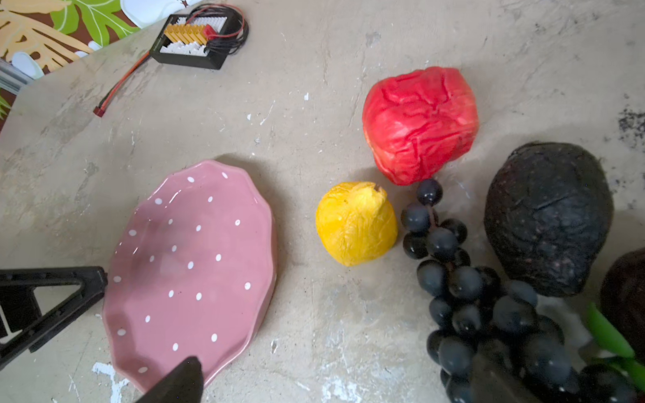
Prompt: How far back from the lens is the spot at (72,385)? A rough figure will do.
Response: 293 mm

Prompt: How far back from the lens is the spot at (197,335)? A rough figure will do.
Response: 241 mm

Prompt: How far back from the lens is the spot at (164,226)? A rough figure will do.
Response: 303 mm

